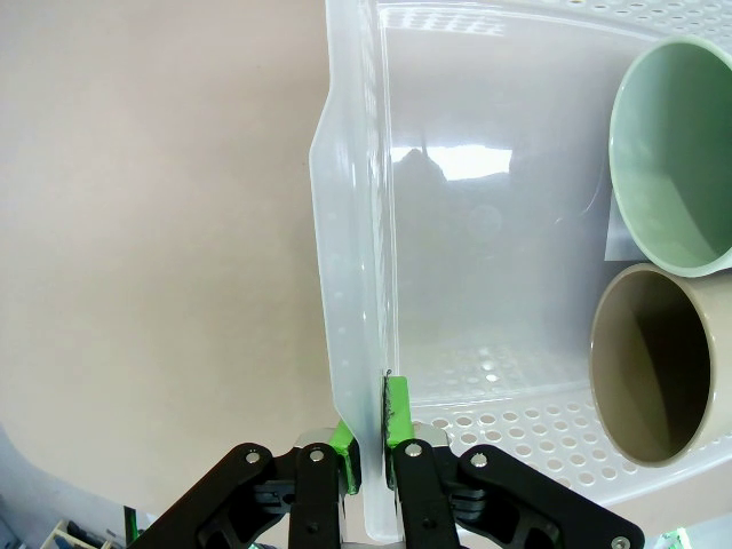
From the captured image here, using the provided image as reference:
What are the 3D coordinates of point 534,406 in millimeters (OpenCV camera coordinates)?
(97, 72, 216)

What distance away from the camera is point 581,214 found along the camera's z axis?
198 millimetres

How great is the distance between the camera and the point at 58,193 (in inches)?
8.44

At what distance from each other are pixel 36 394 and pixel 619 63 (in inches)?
19.74

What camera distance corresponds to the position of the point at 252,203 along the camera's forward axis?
0.204 meters

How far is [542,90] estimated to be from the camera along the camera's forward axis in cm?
17.2

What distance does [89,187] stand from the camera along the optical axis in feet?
0.690

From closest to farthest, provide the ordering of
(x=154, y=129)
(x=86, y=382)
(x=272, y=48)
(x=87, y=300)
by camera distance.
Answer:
(x=272, y=48) → (x=154, y=129) → (x=87, y=300) → (x=86, y=382)

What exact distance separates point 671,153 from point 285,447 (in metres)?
0.289

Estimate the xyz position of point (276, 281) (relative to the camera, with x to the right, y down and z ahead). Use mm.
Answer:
(-47, 1, 217)

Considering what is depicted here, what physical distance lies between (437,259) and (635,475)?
0.494ft

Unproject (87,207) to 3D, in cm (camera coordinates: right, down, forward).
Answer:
(-17.3, -4.6, 21.5)

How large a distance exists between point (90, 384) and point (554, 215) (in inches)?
13.44

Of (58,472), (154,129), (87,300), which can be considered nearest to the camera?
(154,129)

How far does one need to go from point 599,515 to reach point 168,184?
0.762ft

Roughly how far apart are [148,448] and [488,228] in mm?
299

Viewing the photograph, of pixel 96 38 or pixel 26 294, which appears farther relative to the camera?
pixel 26 294

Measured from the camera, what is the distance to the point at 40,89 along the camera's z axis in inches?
7.47

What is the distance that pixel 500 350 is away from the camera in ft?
0.733

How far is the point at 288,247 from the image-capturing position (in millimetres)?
210

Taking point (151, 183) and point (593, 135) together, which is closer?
point (593, 135)

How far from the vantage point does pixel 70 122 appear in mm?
197

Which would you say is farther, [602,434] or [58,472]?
[58,472]
